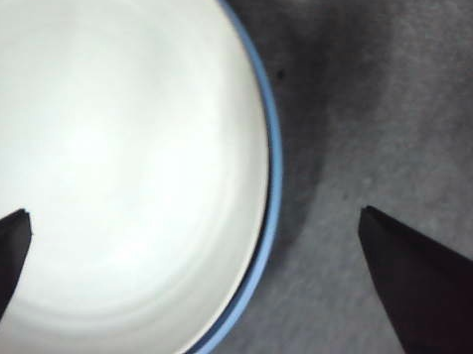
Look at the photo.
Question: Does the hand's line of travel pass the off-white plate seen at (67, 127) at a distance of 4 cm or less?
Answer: nope

